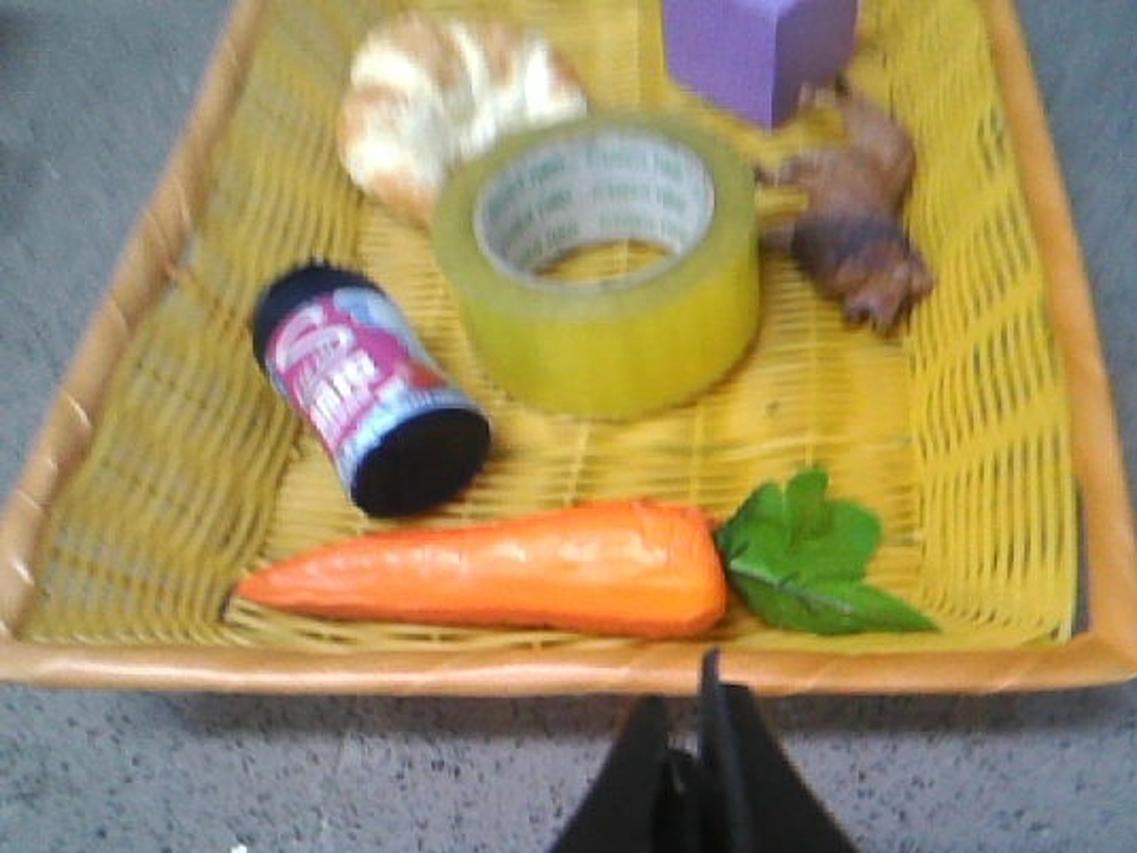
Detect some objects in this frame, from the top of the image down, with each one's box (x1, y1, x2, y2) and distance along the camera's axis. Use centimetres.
1. purple box: [663, 0, 859, 128]; 41.7 cm
2. yellow tape roll: [431, 113, 759, 419]; 33.1 cm
3. black and pink can: [253, 264, 491, 517]; 30.6 cm
4. orange toy carrot: [236, 500, 727, 638]; 28.3 cm

